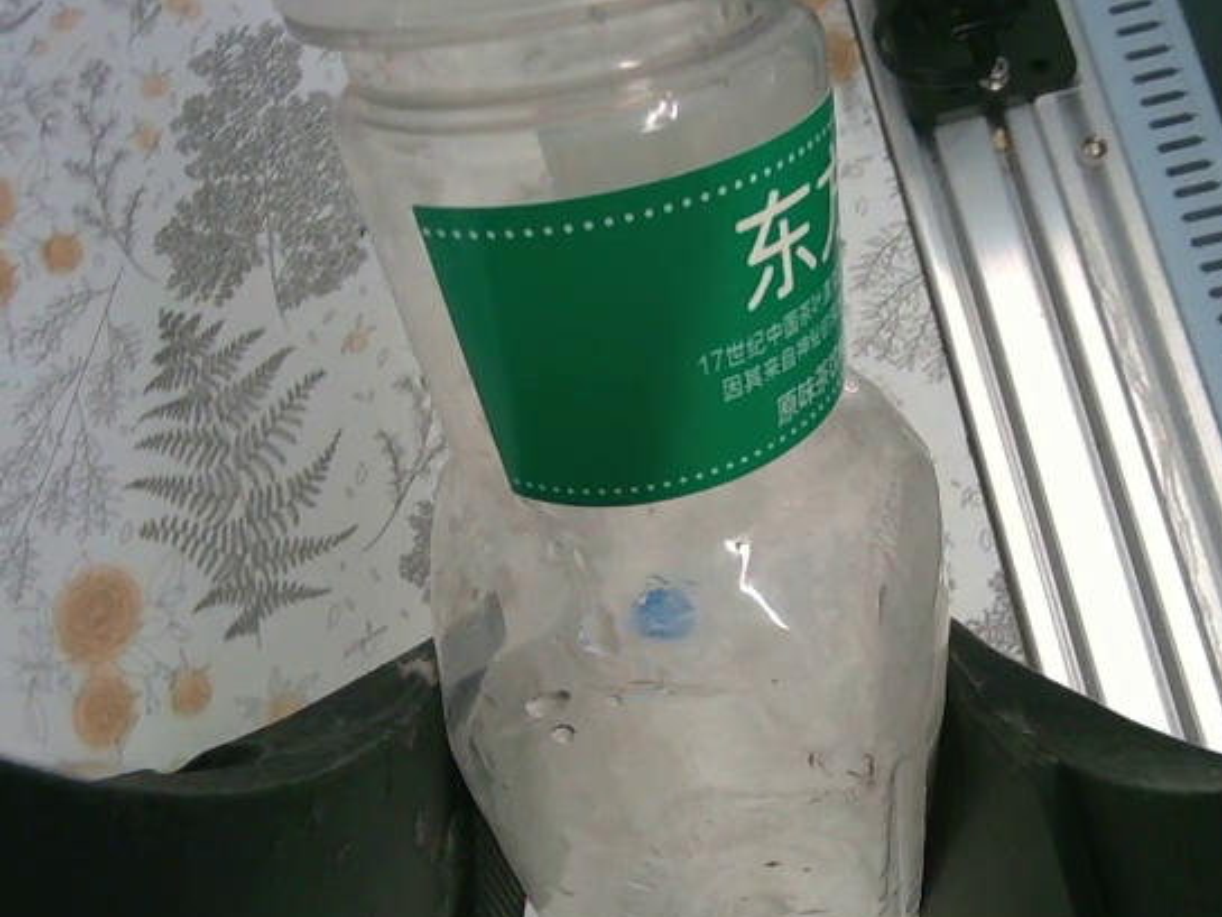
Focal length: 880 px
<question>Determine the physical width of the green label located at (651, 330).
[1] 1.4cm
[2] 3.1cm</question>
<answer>2</answer>
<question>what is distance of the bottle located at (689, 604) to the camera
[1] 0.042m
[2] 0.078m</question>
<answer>2</answer>
